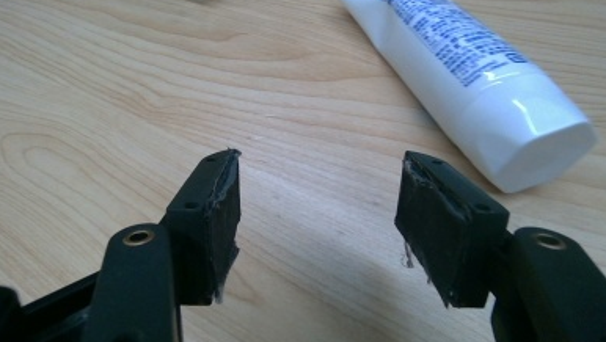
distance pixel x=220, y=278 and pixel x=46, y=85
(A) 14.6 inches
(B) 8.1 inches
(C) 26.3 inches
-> B
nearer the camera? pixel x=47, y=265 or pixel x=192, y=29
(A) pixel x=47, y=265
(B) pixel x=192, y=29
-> A
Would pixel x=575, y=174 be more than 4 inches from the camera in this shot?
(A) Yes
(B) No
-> A
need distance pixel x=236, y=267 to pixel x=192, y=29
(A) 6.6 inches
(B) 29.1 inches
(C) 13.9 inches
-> A
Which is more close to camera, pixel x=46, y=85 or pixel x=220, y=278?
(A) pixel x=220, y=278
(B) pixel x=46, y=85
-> A
